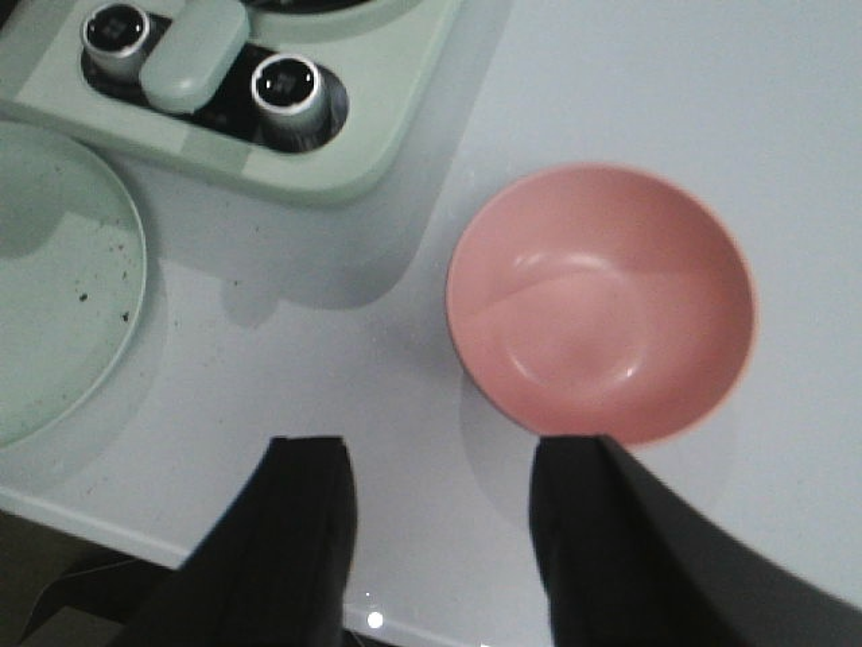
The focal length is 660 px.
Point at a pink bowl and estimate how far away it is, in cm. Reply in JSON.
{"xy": [600, 295], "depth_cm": 33.2}
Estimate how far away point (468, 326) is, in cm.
32.0
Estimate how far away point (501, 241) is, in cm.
31.3
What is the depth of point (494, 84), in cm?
38.6
